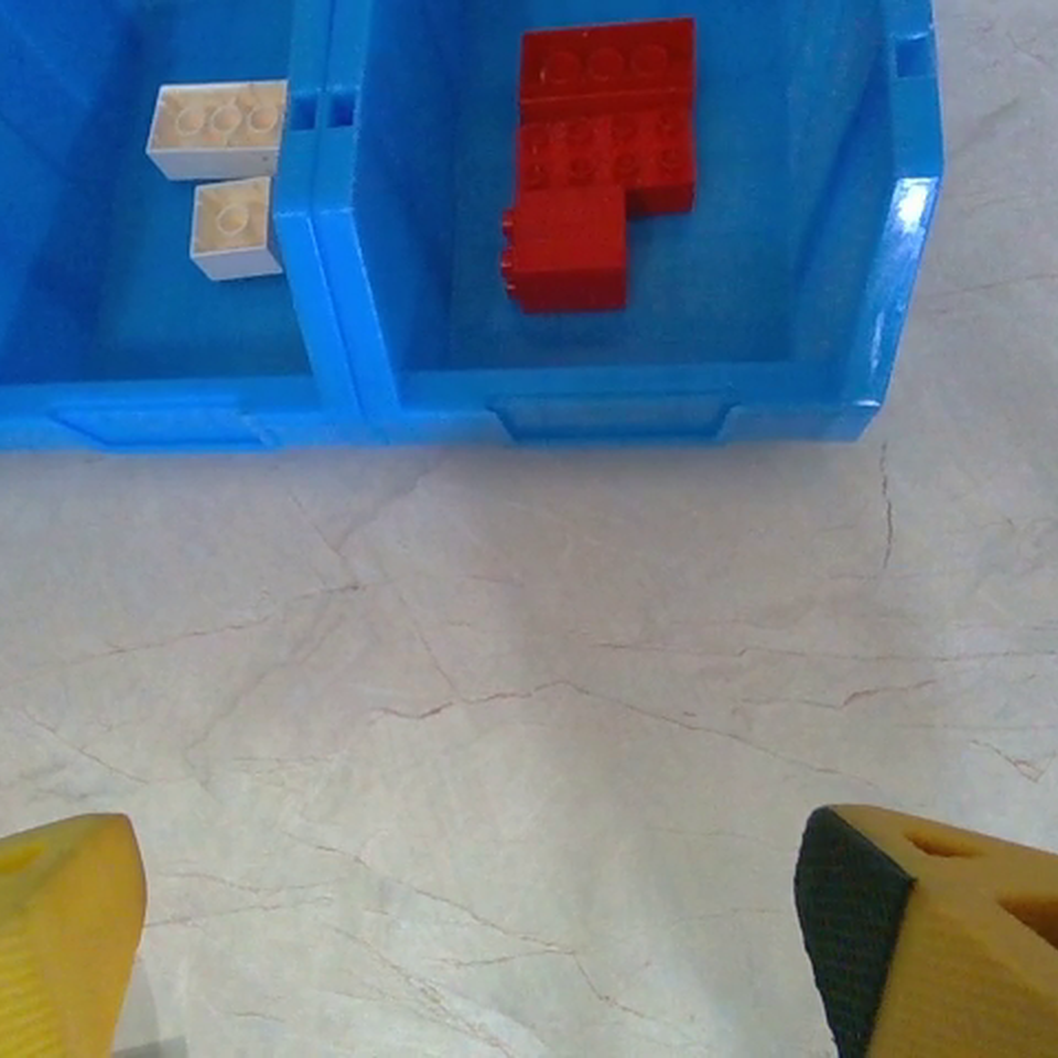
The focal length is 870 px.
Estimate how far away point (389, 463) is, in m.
0.327
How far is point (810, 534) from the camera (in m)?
0.291
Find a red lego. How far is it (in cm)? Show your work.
Location: (587, 71)
Edge pixels: (522, 77), (695, 63)
Size in the image = √((695 − 522)² + (77 − 63)²) = 174 px
Actual size ≈ 6.3 cm
Depth = focal length × actual size ÷ size in the image = 870 × 6.3 ÷ 174 = 31.5 cm
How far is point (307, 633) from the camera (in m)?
0.318
